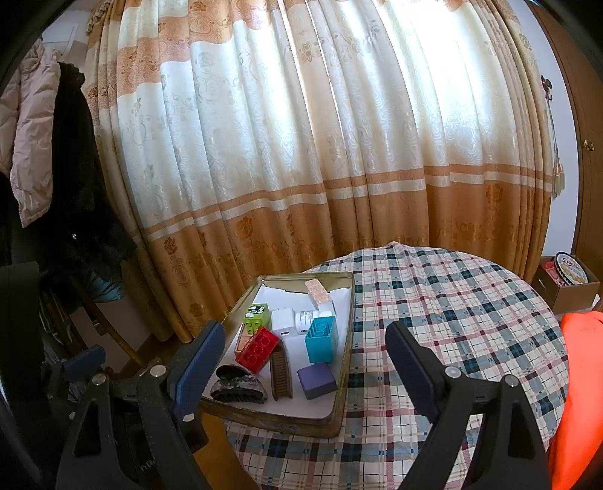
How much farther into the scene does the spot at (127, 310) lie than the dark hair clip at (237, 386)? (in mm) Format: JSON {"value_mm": 828}
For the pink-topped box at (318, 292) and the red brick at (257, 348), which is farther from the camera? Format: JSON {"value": "pink-topped box"}
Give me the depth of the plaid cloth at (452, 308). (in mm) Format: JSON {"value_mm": 330}
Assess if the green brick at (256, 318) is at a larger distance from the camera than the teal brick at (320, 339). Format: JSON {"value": true}
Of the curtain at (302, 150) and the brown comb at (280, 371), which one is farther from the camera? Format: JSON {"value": "curtain"}
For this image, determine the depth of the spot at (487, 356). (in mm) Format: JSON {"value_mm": 225}
